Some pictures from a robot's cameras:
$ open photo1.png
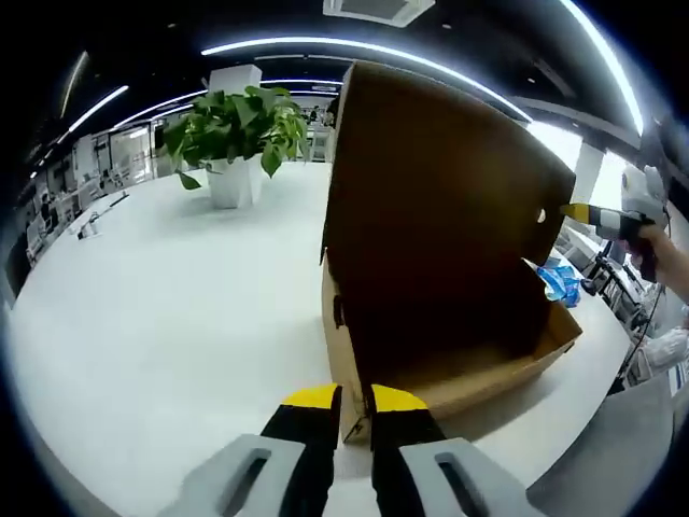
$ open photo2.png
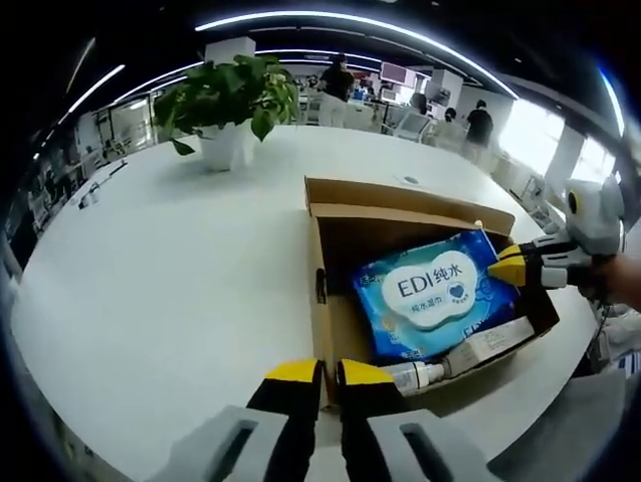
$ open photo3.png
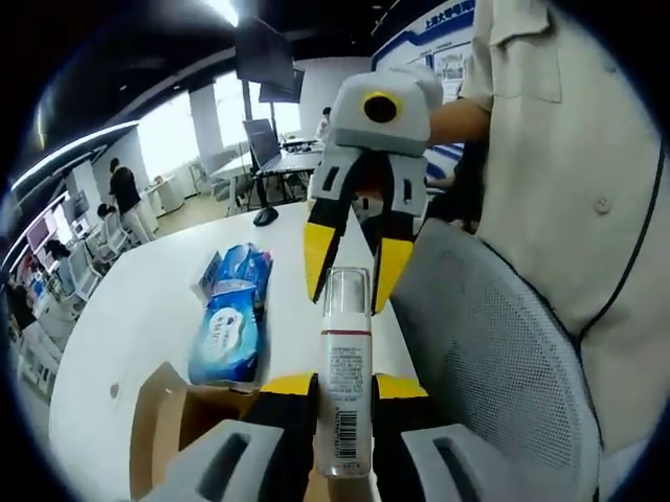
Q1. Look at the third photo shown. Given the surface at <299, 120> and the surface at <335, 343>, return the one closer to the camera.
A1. surface at <335, 343>

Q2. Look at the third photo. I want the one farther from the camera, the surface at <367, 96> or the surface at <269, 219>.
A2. surface at <269, 219>

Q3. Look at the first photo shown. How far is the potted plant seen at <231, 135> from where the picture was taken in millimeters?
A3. 318

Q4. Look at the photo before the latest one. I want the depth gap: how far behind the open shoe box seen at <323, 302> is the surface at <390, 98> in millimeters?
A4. 2494

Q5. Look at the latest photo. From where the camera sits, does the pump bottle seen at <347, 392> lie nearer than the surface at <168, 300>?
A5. yes

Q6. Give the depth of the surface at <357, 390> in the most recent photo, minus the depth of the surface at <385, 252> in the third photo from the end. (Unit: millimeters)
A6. -126

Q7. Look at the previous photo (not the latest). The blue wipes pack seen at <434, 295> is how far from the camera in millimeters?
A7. 182

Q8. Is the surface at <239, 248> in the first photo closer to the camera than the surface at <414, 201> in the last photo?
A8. no

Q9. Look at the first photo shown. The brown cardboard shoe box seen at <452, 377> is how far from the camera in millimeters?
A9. 215

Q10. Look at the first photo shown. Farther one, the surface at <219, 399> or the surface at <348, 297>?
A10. surface at <348, 297>

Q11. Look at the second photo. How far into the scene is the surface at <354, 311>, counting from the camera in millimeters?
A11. 218

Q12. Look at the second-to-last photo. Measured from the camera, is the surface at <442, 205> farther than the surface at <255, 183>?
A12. no

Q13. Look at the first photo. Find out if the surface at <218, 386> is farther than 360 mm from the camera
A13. no

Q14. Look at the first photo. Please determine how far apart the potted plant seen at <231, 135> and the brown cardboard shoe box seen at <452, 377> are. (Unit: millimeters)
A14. 522

